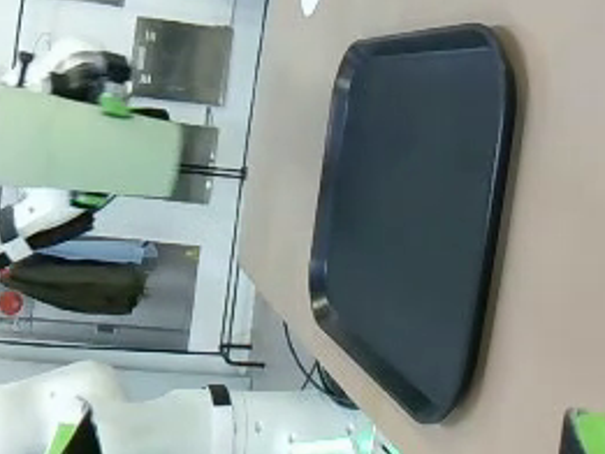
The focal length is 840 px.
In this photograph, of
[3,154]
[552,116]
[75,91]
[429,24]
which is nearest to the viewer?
[552,116]

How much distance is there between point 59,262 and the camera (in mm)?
4042

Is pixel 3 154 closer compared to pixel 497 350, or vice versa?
pixel 497 350

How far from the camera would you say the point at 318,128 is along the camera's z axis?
2.881 ft

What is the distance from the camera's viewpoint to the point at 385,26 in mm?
711

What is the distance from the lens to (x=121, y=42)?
416.4cm

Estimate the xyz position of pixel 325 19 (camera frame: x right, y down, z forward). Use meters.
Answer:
(0.024, -0.223, 0.886)

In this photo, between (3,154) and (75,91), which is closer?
(3,154)

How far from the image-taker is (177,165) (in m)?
0.74

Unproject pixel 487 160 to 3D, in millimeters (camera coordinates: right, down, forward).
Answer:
(114, -40, 510)

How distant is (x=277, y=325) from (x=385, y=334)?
11.716ft

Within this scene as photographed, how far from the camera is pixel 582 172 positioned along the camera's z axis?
1.359 feet

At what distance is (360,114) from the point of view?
74.8 centimetres

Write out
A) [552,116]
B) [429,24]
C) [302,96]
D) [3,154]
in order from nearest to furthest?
[552,116] < [429,24] < [3,154] < [302,96]

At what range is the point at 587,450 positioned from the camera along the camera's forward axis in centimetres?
11.7

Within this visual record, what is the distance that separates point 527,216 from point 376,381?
0.21 metres

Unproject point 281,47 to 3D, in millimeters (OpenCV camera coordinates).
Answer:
(-28, -232, 1072)

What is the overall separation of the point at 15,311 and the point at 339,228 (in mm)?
3769

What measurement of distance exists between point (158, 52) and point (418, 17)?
3740mm

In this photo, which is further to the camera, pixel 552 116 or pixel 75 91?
pixel 75 91

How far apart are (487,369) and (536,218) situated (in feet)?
0.33

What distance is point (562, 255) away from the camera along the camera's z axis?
0.43m

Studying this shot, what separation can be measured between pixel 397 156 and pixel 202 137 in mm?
3750
